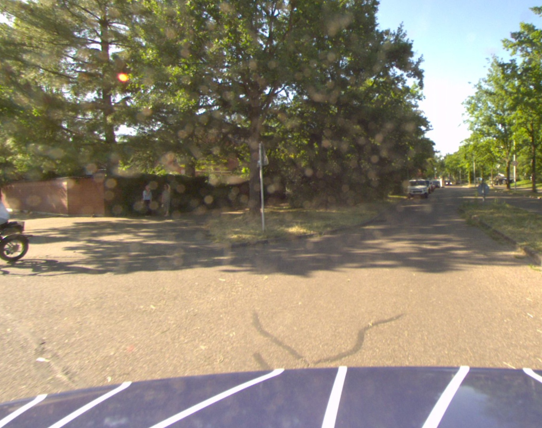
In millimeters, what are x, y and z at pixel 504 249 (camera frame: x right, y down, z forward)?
(5105, 818, 7087)

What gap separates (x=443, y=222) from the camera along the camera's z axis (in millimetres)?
12289

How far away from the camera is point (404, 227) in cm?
1182

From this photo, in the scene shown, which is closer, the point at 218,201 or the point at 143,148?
the point at 143,148

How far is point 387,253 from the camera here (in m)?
7.61

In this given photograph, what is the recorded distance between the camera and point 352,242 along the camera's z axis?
9.91 meters

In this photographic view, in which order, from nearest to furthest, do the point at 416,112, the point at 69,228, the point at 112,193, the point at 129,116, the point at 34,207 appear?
the point at 129,116 → the point at 69,228 → the point at 112,193 → the point at 34,207 → the point at 416,112

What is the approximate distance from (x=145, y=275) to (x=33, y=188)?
20332mm

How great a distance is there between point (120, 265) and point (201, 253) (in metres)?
1.79

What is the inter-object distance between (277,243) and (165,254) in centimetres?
287

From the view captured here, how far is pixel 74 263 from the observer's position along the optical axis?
9.81 meters

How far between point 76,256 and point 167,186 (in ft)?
28.9

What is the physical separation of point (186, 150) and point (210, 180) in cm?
888

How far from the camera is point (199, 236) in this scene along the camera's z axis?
1275 centimetres

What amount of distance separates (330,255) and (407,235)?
3.04m

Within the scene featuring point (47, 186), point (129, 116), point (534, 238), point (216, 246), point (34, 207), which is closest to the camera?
point (534, 238)

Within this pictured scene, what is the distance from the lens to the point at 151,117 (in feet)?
55.8

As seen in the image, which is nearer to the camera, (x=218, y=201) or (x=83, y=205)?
(x=83, y=205)

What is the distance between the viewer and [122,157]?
1621 centimetres

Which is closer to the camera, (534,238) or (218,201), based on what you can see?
(534,238)

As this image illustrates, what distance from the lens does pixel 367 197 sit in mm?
20212

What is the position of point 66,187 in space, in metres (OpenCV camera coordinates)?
(-9.71, -1.38, 20.10)

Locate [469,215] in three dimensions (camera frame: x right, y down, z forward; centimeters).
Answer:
(775, 11, 1286)
